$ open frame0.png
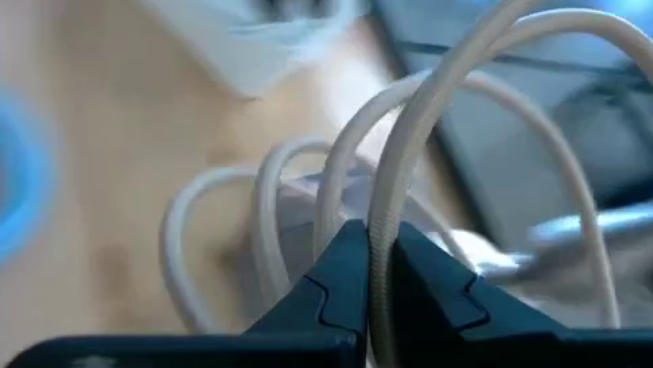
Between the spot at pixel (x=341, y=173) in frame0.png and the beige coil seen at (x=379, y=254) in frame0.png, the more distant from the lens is the spot at pixel (x=341, y=173) in frame0.png.
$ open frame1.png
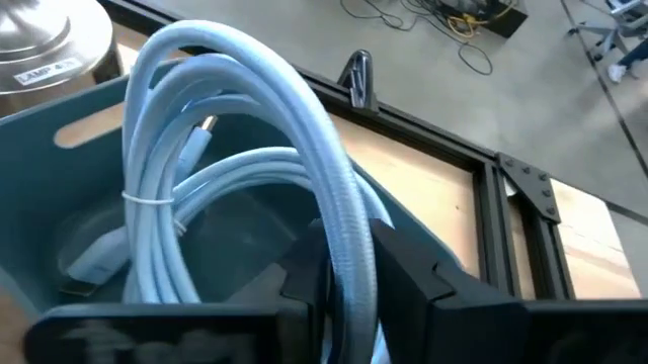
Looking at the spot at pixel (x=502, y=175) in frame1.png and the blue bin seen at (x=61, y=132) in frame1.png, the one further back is the spot at pixel (x=502, y=175) in frame1.png.
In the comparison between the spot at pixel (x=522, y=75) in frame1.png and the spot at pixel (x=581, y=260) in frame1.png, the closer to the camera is the spot at pixel (x=581, y=260) in frame1.png.
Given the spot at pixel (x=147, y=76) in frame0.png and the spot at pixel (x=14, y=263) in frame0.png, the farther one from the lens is the spot at pixel (x=147, y=76) in frame0.png.
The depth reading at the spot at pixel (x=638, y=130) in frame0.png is 2621 mm.
